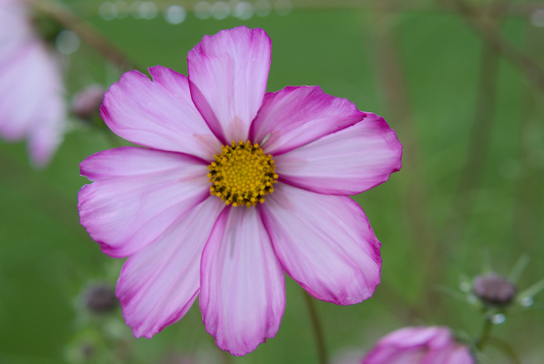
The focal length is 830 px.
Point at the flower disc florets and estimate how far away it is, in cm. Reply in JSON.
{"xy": [242, 174], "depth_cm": 18.6}
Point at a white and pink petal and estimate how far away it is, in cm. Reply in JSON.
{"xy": [240, 282], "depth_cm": 17.9}
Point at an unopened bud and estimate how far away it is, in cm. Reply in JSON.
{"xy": [494, 289], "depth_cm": 21.0}
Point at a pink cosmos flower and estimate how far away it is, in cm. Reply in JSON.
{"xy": [228, 190], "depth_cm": 18.7}
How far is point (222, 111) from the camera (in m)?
0.178
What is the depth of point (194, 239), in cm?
18.2
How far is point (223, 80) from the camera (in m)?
0.173
